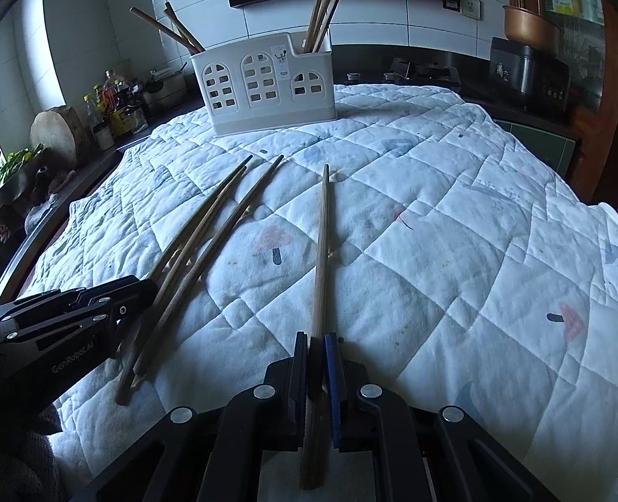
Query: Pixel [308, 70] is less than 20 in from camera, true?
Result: Yes
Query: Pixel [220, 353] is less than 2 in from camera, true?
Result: No
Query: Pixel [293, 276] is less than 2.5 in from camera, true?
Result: No
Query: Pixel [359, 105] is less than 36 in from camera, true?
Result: Yes
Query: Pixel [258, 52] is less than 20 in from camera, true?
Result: Yes
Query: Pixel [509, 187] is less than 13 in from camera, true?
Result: Yes
